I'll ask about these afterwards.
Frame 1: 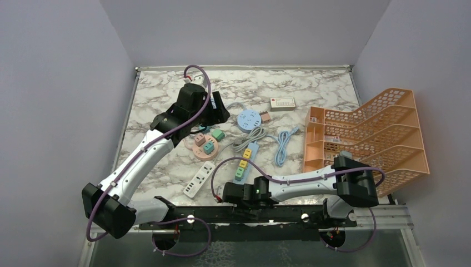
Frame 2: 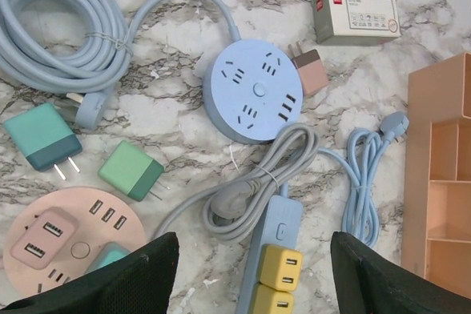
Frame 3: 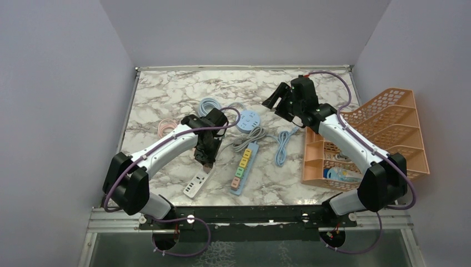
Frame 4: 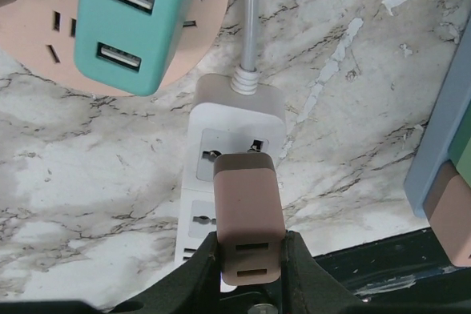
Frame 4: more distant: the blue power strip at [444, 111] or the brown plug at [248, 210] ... blue power strip
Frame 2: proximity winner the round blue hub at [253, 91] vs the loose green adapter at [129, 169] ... loose green adapter
